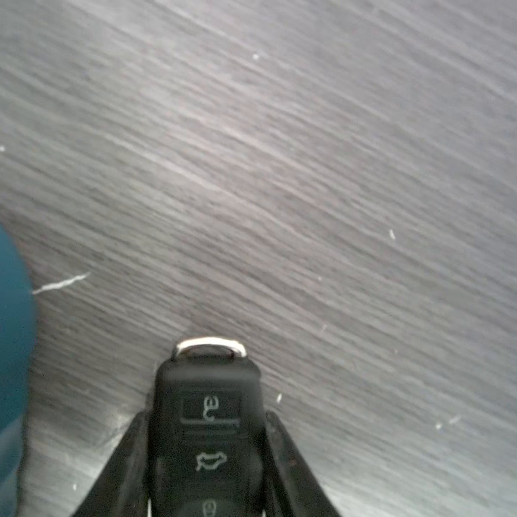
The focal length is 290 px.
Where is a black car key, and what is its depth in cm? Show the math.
Position in the image: (208, 410)
Opposite edges: (149, 427), (264, 427)
Span in pixels = 264 − 149 = 115 px
Physical span ≈ 3.1 cm
Distance = focal length × physical span / span in pixels = 290 × 3.1 / 115 = 7.8 cm
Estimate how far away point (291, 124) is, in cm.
9.2
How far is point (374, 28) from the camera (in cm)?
9.0
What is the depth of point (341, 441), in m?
0.098
